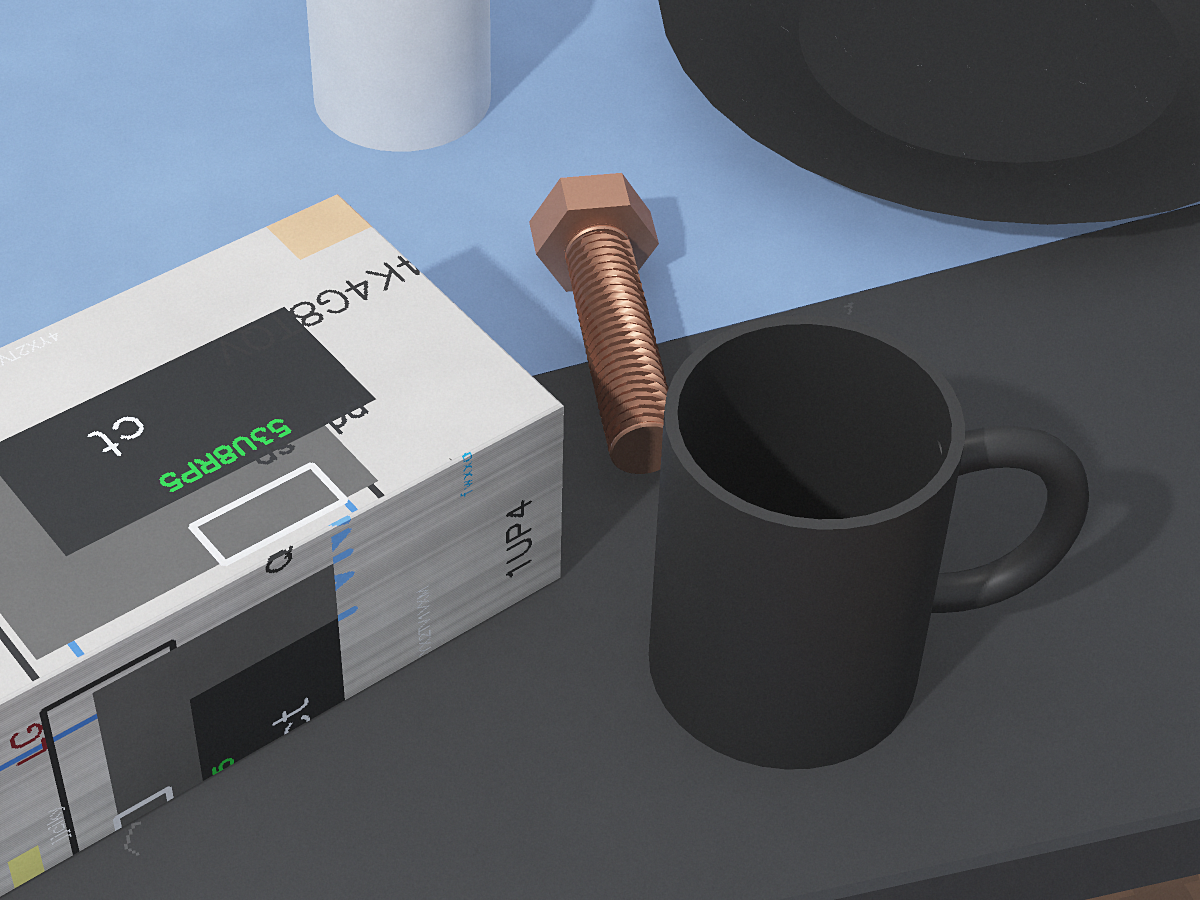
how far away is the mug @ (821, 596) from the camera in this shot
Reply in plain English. Estimated at 529 millimeters.
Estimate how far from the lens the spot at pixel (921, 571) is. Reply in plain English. Close to 540 millimeters.
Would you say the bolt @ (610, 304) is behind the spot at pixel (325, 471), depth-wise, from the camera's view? yes
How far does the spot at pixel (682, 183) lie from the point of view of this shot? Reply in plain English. The camera is 728 millimeters from the spot at pixel (682, 183).
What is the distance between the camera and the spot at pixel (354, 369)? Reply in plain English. The camera is 575 millimeters from the spot at pixel (354, 369).
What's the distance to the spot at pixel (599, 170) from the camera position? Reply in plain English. Around 731 millimeters.
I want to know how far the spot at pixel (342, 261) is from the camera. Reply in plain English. Maybe 602 millimeters.
